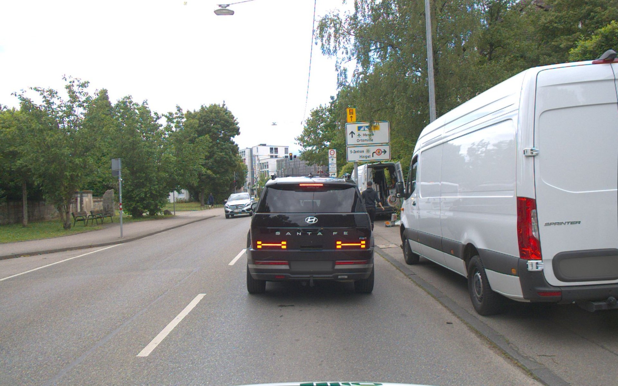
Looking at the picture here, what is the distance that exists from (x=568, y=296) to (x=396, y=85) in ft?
58.1

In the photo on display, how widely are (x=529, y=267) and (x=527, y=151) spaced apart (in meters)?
1.06

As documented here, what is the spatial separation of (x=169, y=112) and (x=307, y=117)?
30377 millimetres

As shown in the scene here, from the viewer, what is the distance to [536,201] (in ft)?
16.2

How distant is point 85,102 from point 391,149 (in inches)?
581

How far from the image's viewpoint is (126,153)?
106 ft

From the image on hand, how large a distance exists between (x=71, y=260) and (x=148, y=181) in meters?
20.2

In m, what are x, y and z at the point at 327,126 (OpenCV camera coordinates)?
(1.65, -7.25, 62.17)

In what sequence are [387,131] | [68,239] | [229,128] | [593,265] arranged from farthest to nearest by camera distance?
1. [229,128]
2. [387,131]
3. [68,239]
4. [593,265]

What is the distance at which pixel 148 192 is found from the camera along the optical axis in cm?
3331

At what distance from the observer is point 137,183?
33.0 metres

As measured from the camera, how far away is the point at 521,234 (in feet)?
16.6

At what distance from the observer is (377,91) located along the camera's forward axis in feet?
76.1

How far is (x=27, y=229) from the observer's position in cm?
2505

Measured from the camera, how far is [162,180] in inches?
1317

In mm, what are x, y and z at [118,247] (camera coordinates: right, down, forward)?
(-6448, 1816, 17154)

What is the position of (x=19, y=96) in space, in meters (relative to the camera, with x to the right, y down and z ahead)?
(-12.29, -3.70, 21.67)

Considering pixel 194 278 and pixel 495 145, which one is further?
pixel 194 278

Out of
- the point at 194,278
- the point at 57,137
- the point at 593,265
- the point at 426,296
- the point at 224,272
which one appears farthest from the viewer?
the point at 57,137

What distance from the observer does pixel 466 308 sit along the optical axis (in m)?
6.73

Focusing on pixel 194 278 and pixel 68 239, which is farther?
pixel 68 239

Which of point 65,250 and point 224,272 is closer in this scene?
point 224,272

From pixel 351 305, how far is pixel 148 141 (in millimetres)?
29638
